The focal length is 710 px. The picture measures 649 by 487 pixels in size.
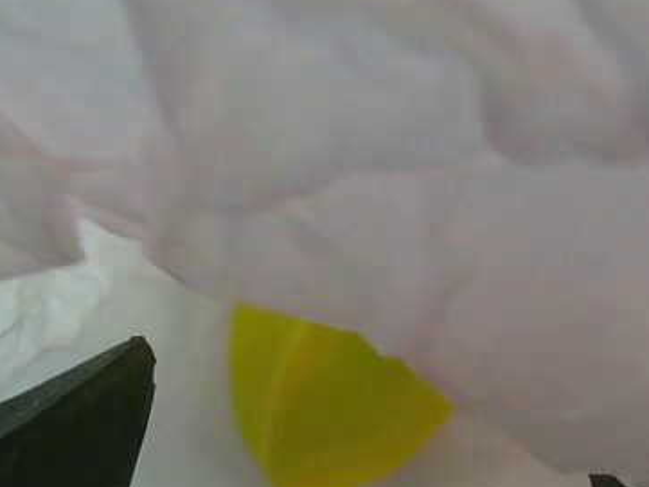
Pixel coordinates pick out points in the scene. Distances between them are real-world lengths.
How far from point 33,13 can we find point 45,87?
0.02 meters

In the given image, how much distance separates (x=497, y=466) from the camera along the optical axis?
7.51 inches

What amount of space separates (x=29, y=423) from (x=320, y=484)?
3.72 inches

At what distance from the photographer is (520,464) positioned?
191 millimetres

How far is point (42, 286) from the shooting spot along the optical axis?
7.39 inches

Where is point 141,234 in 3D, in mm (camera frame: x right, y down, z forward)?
(-47, -2, 187)

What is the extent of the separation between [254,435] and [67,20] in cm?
11.4

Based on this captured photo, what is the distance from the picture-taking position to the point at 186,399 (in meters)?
0.19

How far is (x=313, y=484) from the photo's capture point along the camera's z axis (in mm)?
179

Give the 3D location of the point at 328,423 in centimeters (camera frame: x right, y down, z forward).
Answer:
(0.1, 4.4, 17.3)

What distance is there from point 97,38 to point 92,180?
0.115 feet

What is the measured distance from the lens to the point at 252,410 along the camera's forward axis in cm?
17.8

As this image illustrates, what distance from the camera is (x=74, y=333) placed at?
0.19 m

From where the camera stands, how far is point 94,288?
0.618 feet

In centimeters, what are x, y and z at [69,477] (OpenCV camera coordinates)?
(-4.1, 3.8, 11.5)

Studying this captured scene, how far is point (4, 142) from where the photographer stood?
0.18m

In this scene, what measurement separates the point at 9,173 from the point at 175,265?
47mm
